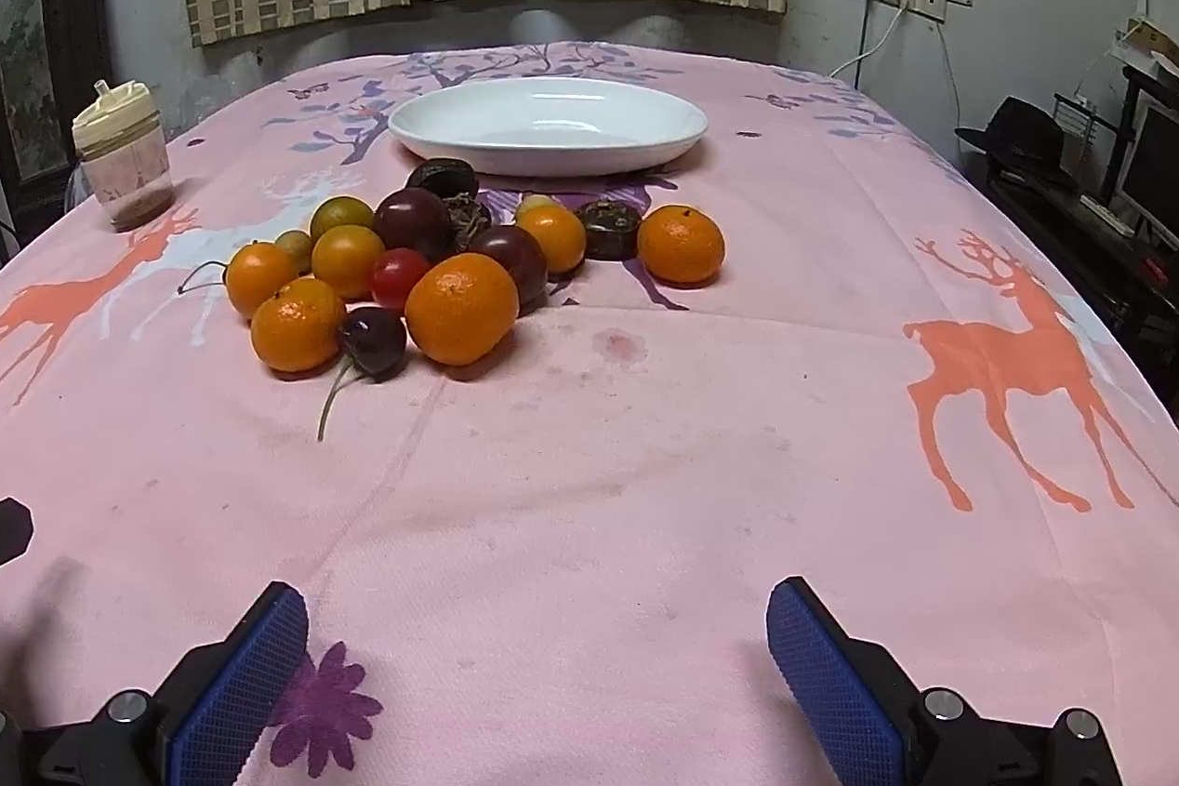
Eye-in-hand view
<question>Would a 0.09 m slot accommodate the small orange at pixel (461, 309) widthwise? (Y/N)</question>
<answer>Y</answer>
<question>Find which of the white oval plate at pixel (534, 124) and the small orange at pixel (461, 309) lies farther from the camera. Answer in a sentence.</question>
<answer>The more distant is the white oval plate.</answer>
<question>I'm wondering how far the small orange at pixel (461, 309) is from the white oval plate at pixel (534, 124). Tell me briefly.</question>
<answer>Roughly 0.349 m.</answer>
